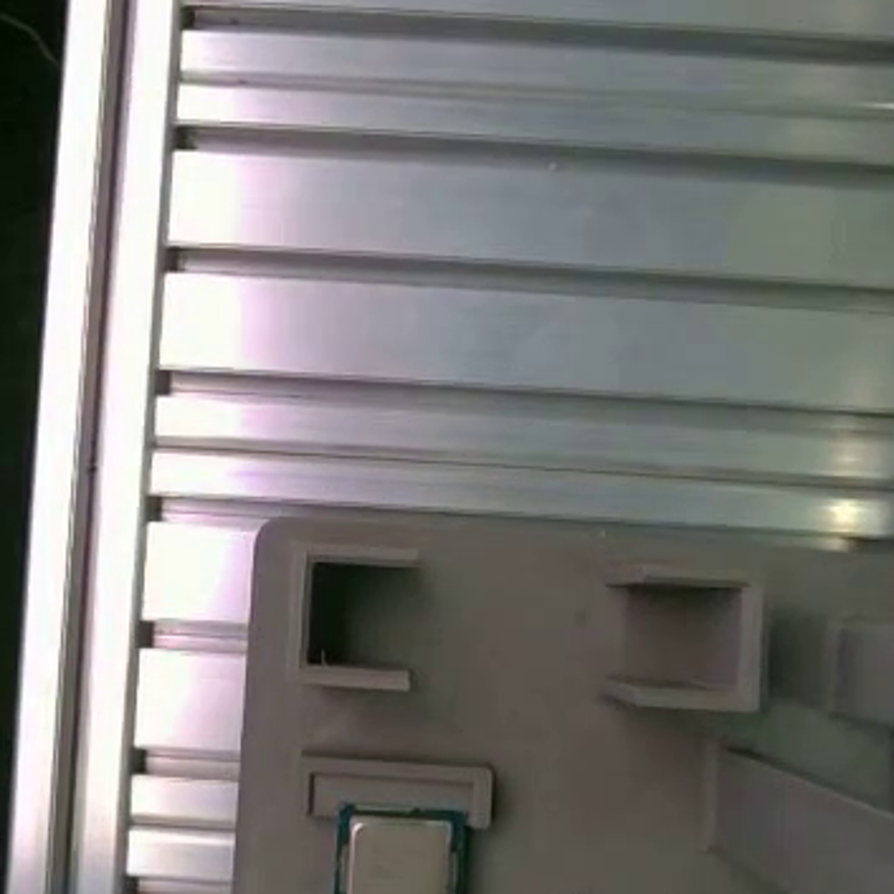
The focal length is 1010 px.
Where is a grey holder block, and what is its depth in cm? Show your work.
Position in the image: (330, 781)
Opposite edges: (303, 784), (490, 800)
Apparent size = sqrt((490 - 303)^2 + (800 - 784)^2) = 188 px
Physical size ≈ 5.5 cm
Distance = focal length * physical size / apparent size = 1010 * 5.5 / 188 = 29.5 cm
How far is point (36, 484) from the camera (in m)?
0.318
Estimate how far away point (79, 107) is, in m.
0.322
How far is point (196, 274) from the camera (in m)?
0.322
